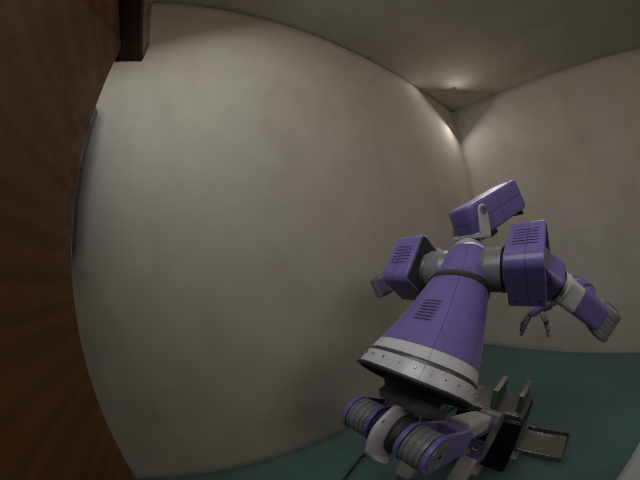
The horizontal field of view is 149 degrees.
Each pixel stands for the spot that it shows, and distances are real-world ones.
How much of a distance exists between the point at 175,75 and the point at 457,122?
2.563 meters

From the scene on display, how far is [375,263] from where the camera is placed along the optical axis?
4.209ft

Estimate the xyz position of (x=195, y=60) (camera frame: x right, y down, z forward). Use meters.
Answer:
(-0.595, -0.858, 0.838)

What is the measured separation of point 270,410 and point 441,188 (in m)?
1.882

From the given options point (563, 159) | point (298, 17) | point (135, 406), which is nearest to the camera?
point (135, 406)

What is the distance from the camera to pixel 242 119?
0.958m

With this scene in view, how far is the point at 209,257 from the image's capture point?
2.790 feet

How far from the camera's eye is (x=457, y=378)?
32.9 cm

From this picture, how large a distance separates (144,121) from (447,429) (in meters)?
1.385

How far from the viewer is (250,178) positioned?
0.963 metres

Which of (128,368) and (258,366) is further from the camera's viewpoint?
(258,366)

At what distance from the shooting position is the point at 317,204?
3.686ft

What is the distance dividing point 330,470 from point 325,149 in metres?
1.568

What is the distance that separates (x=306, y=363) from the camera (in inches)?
39.94

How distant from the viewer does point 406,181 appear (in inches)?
59.24

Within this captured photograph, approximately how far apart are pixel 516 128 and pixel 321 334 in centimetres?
238.5

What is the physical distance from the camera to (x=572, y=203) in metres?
1.207

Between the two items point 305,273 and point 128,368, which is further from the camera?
point 305,273

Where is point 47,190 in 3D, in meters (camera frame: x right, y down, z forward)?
(-0.403, -0.073, 0.191)

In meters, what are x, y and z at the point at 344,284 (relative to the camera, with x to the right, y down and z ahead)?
(0.118, 0.215, 1.163)

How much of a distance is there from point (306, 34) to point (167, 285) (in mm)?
1645

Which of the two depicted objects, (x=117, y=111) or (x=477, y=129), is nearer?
(x=117, y=111)

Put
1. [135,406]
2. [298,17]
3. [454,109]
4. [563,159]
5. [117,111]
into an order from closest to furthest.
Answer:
[135,406] < [117,111] < [298,17] < [563,159] < [454,109]
